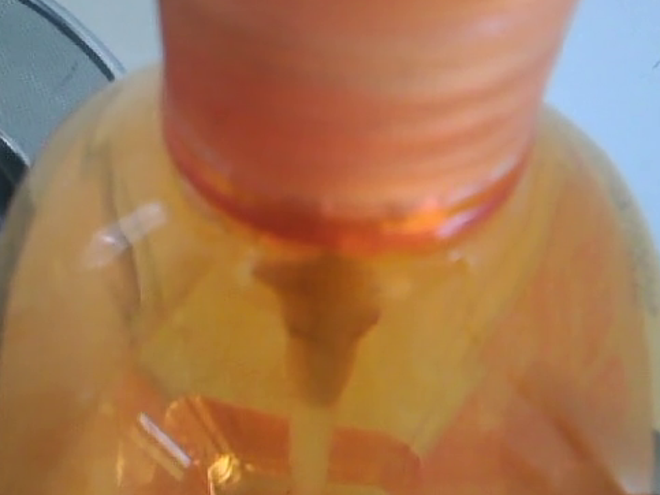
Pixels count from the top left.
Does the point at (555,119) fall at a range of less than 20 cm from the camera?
no

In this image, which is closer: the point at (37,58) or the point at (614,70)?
the point at (37,58)

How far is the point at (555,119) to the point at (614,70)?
4.5 cm

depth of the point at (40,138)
21.5 cm

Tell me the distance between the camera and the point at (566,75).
37.6 cm

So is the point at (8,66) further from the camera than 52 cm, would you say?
no

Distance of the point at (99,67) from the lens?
22.5 cm

